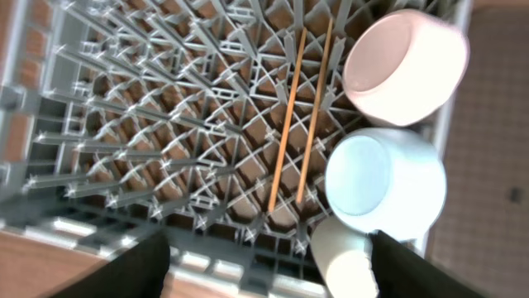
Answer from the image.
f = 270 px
> What width must the gripper clear to close on the pink bowl?
A) 10.9 centimetres
B) 22.7 centimetres
A
> The pink bowl at pixel <405, 67> and the small white cup at pixel <384, 170>: distance?
A) 9.3 centimetres
B) 4.5 centimetres
A
